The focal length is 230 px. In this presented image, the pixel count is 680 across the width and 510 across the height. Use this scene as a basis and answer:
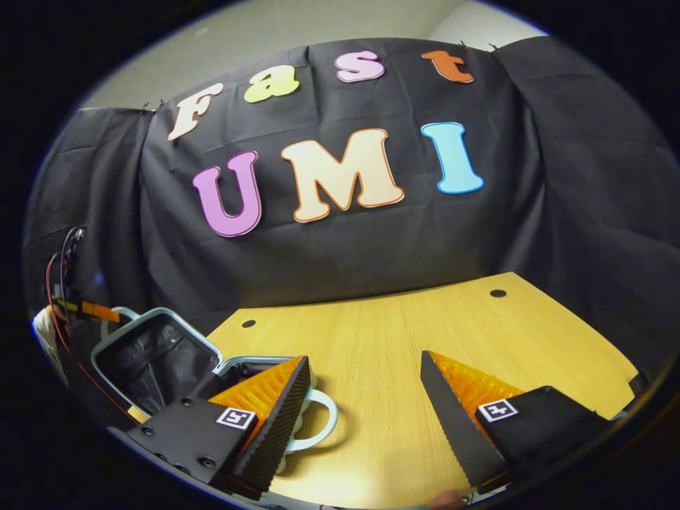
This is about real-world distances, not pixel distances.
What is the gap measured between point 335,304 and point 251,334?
323mm

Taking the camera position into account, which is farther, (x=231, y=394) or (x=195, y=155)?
(x=195, y=155)

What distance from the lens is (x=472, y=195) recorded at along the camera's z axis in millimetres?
700

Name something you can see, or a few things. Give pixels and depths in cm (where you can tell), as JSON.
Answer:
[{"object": "table", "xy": [397, 333], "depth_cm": 56.4}, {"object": "suitcase lid", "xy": [148, 353]}]

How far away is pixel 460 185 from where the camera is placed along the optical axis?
69.5 centimetres

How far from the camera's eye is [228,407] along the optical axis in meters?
0.076

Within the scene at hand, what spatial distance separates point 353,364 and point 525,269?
2.855 ft

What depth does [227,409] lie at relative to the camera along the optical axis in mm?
73

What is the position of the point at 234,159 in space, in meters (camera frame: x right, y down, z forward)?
(-0.390, -0.392, 0.688)

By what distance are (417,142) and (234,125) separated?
696mm

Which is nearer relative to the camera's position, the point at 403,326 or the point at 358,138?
the point at 403,326

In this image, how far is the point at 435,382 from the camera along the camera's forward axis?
112 mm

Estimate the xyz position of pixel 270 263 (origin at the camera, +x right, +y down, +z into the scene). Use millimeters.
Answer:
(-251, 35, 786)

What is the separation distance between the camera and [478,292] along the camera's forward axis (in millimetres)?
672

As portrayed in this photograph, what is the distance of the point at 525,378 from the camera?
0.889 feet

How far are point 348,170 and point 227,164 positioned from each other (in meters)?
0.453

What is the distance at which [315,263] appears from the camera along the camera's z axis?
0.782 m
